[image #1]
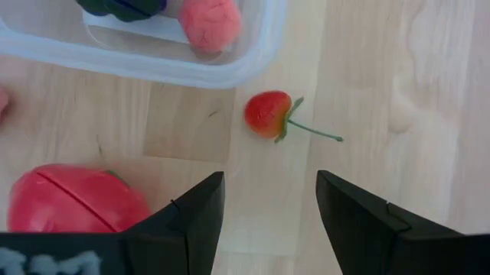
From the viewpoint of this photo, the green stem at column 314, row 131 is 0.15 meters away.
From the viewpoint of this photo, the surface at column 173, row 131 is 0.14 meters away.
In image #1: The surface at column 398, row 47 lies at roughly 0.15 meters from the camera.
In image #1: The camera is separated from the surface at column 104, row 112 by 0.14 meters.
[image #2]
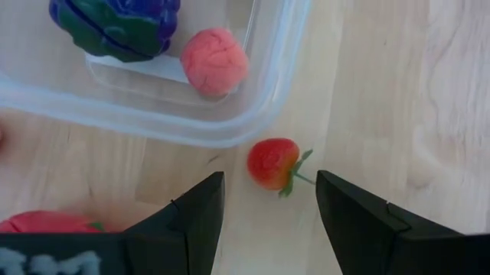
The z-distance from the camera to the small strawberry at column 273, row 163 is 0.12 meters.
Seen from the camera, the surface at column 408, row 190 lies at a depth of 0.13 meters.
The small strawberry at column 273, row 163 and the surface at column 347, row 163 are 0.05 meters apart.
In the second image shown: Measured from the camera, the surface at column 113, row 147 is 0.13 meters away.
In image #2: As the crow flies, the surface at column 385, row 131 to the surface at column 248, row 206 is 0.09 meters.
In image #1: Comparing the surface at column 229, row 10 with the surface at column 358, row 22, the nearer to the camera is the surface at column 229, row 10.
